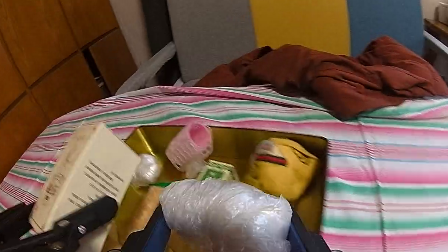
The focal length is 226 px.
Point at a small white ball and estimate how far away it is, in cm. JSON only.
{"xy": [149, 170], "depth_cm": 27.6}
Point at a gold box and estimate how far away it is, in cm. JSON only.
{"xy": [141, 140], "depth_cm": 33.6}
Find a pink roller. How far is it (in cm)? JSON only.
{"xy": [191, 145], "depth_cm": 25.8}
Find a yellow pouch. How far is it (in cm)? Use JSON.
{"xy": [285, 166], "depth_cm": 20.9}
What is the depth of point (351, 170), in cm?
23.9
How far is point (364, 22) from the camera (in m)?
0.635
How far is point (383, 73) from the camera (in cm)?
32.0
